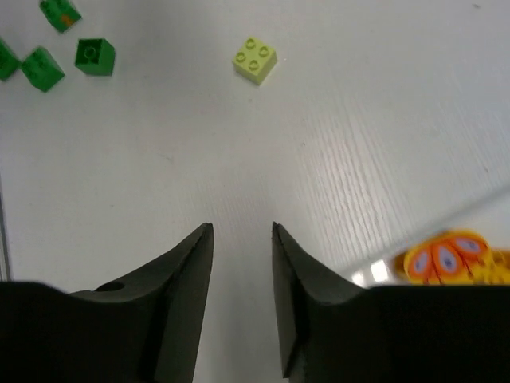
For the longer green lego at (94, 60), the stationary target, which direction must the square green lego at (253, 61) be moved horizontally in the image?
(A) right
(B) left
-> B
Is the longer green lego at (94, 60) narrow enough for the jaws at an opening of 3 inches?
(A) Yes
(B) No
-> A
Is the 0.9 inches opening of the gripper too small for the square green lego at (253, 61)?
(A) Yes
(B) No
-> A
